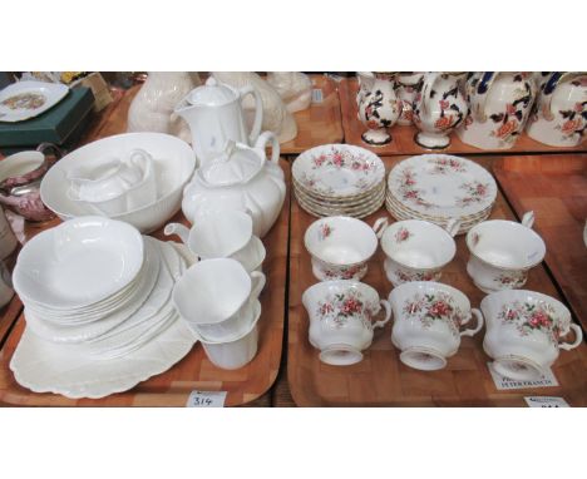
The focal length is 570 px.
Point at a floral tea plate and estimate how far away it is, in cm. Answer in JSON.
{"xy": [442, 186], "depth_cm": 95.0}
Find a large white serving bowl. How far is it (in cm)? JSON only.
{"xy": [118, 147], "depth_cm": 95.0}
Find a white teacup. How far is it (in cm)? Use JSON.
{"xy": [526, 332], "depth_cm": 70.0}
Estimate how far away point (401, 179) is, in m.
0.959
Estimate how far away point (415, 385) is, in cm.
71.4
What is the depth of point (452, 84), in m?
0.963
